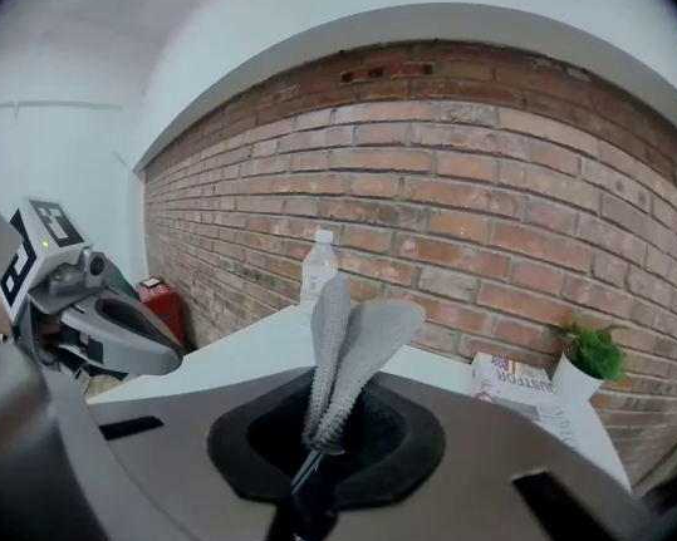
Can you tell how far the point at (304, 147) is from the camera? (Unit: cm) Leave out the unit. 44.8
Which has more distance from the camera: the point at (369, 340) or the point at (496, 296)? point at (496, 296)
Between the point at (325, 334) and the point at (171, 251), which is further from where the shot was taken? point at (171, 251)
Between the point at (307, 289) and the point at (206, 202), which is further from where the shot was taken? point at (206, 202)
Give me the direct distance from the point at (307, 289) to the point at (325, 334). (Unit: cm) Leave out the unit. 23.8
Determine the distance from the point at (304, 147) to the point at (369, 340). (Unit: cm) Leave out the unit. 51.6
